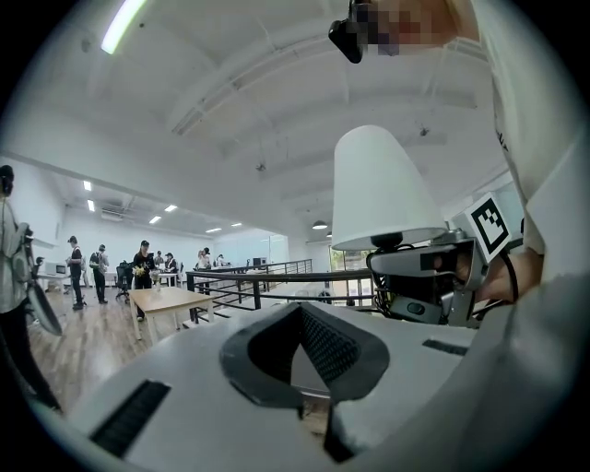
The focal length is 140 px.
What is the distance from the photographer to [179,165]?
197.2 centimetres

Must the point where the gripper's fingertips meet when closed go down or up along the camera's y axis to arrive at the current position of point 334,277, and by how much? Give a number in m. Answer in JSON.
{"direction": "down", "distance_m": 0.368}

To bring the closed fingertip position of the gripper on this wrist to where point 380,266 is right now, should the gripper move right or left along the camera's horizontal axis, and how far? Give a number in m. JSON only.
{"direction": "right", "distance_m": 0.099}

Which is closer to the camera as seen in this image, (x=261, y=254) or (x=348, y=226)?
(x=348, y=226)

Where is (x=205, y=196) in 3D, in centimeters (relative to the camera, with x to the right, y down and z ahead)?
(-195.1, -81.8, 259.8)

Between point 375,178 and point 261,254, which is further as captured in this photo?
point 261,254

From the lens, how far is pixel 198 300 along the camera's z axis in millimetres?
1334

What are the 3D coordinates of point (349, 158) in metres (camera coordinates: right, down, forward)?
(0.075, -0.108, 0.174)

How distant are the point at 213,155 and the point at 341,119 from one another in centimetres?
291.4

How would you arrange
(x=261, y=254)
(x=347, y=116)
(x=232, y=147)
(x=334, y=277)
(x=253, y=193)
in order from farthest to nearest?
(x=261, y=254), (x=253, y=193), (x=232, y=147), (x=347, y=116), (x=334, y=277)

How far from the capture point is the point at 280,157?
339.7 cm

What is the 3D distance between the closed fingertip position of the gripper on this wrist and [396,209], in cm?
12.6

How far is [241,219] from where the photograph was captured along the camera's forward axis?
3642mm

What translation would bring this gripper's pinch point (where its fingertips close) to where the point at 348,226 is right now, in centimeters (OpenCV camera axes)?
(5.4, -6.4, 5.1)

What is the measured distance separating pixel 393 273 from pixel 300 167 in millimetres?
4195

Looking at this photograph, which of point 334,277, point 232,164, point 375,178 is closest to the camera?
point 375,178

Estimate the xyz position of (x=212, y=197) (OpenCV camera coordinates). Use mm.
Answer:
(-1882, -837, 2779)

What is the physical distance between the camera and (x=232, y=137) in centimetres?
248.6

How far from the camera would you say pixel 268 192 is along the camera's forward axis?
16.035 ft

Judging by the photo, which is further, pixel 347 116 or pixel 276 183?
pixel 276 183

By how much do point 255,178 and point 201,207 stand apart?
2.189 metres

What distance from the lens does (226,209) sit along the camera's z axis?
3.184 metres

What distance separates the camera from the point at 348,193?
16.9cm

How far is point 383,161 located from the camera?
0.476ft

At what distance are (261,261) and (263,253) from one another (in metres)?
1.131

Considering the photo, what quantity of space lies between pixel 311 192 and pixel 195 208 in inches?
154.06

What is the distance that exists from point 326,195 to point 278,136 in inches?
128.26
